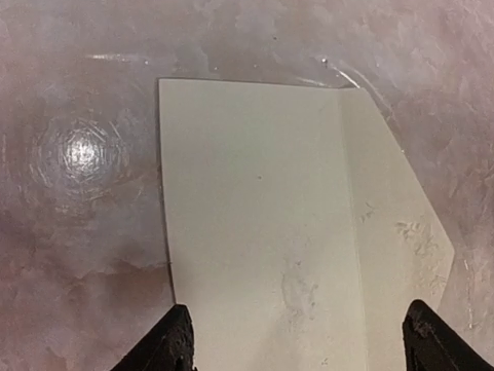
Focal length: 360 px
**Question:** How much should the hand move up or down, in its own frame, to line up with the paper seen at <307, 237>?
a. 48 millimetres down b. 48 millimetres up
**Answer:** a.

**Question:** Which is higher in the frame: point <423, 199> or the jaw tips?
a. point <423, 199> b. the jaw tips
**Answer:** a.

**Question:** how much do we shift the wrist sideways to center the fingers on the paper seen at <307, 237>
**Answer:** 7 millimetres to the right

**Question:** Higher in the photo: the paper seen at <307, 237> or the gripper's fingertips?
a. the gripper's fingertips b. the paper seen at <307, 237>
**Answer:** b.

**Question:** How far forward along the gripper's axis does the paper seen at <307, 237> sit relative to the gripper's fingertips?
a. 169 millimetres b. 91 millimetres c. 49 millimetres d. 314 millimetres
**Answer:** b.

